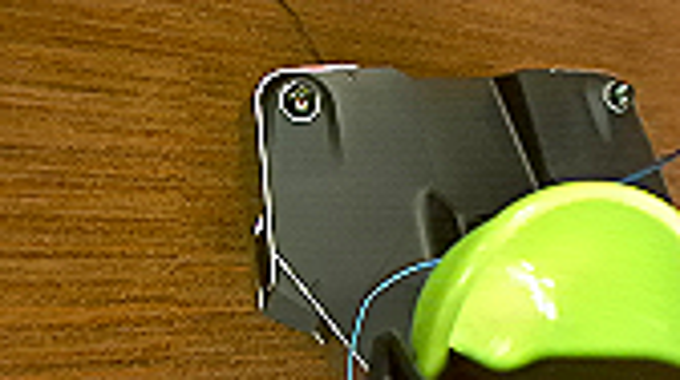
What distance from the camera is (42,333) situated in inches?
24.63

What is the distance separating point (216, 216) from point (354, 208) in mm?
382

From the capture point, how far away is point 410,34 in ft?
2.893

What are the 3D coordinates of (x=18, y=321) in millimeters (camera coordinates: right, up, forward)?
(-539, -221, 614)

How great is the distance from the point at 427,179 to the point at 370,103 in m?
0.133

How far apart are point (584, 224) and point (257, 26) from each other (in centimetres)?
81.8

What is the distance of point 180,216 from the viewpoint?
2.321ft

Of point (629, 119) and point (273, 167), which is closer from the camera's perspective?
point (273, 167)

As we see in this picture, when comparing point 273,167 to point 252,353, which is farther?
point 252,353

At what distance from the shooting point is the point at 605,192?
0.109m

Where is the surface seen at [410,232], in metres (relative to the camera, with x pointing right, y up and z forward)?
(0.090, -0.054, 0.468)

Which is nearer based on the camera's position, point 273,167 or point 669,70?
point 273,167

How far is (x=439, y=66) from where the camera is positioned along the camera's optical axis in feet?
2.829

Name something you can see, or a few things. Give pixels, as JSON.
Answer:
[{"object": "green bowl", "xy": [552, 289]}]

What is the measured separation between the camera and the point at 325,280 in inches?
16.94

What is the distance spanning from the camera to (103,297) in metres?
0.654

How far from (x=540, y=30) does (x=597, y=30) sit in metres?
0.188

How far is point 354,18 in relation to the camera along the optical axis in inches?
33.41
